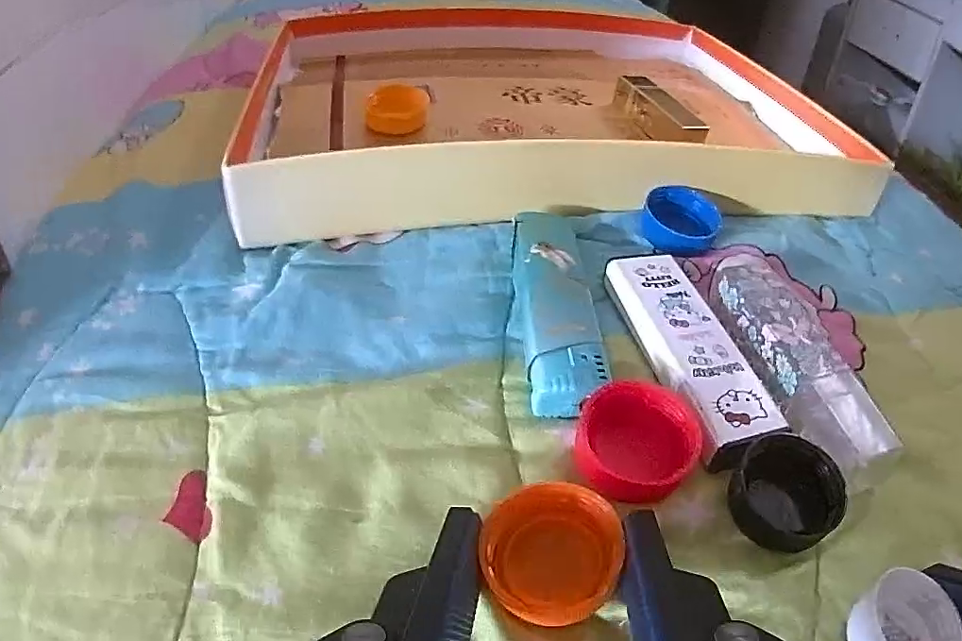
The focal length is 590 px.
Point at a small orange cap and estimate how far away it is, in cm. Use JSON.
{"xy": [553, 539], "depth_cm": 12.2}
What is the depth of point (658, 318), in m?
0.171
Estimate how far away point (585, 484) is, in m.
0.141
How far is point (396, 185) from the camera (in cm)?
18.6
